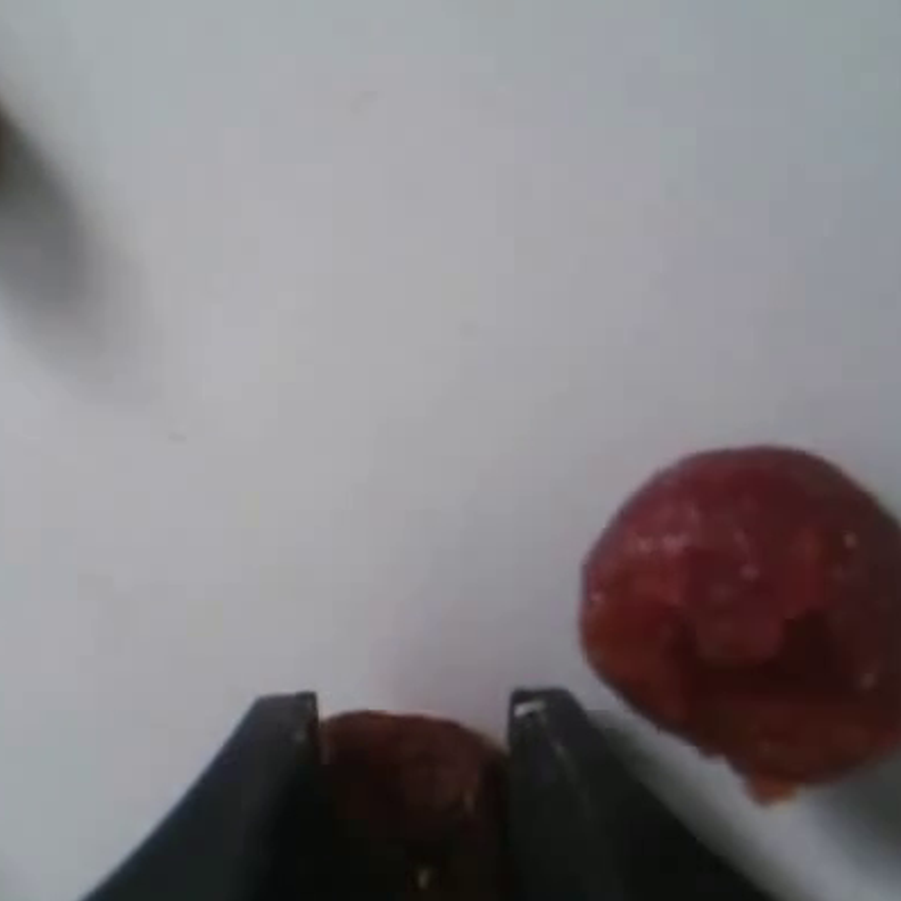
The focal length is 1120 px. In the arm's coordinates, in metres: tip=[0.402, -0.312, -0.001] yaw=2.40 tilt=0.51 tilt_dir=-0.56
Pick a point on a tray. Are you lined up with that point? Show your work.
Tray: pixel (428, 255)
Spot straight below the gripper: (417, 775)
Gap right in the picture ≈ -0.007 m
Gap up in the picture ≈ 0.052 m
Picture right, in the arm's axes = (cos(yaw), sin(yaw)) = (cos(2.40), sin(2.40)) = (-0.737, 0.675)
Picture up, in the arm's axes = (-sin(yaw), cos(yaw)) = (-0.675, -0.737)
Move = gap right · picture right + gap up · picture up = -0.007 · (-0.737, 0.675) + 0.052 · (-0.675, -0.737) = (-0.030, -0.043) m
Target = tip + move = (0.402, -0.312) + (-0.030, -0.043) = (0.372, -0.355) m
Length of the move = √((-0.030)² + (-0.043)²) = 0.052 m
Lined up (within 0.02 m)? 0.052 ≥ 0.02, so no
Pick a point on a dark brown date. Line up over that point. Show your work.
Dark brown date: pixel (410, 849)
Spot straight below the gripper: (417, 775)
Gap right in the picture ≈ 0.006 m
Gap up in the picture ≈ 0.003 m
Picture right, in the arm's axes = (cos(yaw), sin(yaw)) = (cos(2.40), sin(2.40)) = (-0.737, 0.675)
Picture up, in the arm's axes = (-sin(yaw), cos(yaw)) = (-0.675, -0.737)
Move = gap right · picture right + gap up · picture up = 0.006 · (-0.737, 0.675) + 0.003 · (-0.675, -0.737) = (-0.006, 0.002) m
Target = tip + move = (0.402, -0.312) + (-0.006, 0.002) = (0.396, -0.310) m
Length of the move = √((-0.006)² + 0.002²) = 0.006 m
Lined up already (within 0.02 m)? 0.006 < 0.02, so yes
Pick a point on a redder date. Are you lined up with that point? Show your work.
Redder date: pixel (758, 608)
Spot straight below the gripper: (417, 775)
Gap right in the picture ≈ 0.033 m
Gap up in the picture ≈ 0.035 m
Picture right, in the arm's axes = (cos(yaw), sin(yaw)) = (cos(2.40), sin(2.40)) = (-0.737, 0.675)
Picture up, in the arm's axes = (-sin(yaw), cos(yaw)) = (-0.675, -0.737)
Move = gap right · picture right + gap up · picture up = 0.033 · (-0.737, 0.675) + 0.035 · (-0.675, -0.737) = (-0.048, -0.004) m
Target = tip + move = (0.402, -0.312) + (-0.048, -0.004) = (0.354, -0.316) m
Length of the move = √((-0.048)² + (-0.004)²) = 0.048 m
Lined up (within 0.02 m)? 0.048 ≥ 0.02, so no
